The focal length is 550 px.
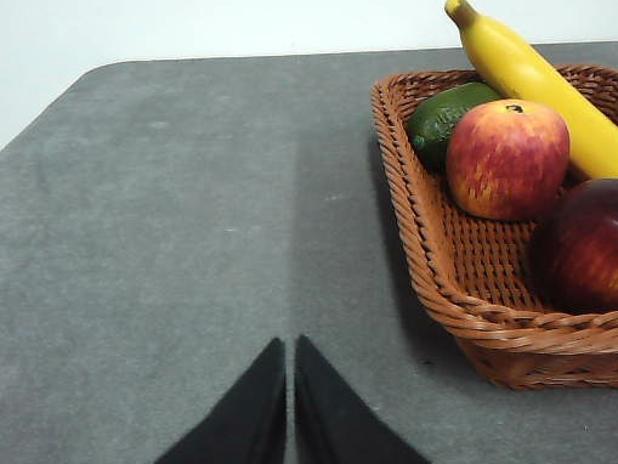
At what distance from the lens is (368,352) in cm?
27.7

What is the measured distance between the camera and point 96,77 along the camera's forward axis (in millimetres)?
671

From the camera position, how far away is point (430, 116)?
38.3 centimetres

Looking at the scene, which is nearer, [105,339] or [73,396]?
[73,396]

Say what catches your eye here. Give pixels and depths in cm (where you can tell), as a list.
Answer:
- plum [601,244]: 25.0 cm
- green fruit [444,118]: 37.8 cm
- red apple [508,157]: 31.4 cm
- banana [554,97]

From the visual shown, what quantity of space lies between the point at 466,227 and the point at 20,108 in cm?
64.9

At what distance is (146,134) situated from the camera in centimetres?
51.0

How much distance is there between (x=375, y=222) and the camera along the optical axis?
14.71 inches

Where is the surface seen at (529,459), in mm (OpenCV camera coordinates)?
(89, 92, 229)

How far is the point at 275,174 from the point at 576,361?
26.2cm

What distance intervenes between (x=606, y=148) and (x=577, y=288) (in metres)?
0.128

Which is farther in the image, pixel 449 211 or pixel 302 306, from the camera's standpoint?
pixel 449 211

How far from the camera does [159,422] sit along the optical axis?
246mm

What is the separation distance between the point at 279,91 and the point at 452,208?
300mm

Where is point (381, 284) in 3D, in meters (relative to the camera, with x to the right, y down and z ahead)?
(0.042, 0.030, 0.320)

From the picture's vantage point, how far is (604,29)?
69.1cm

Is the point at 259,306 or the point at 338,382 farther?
the point at 259,306

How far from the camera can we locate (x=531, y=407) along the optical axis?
0.250m
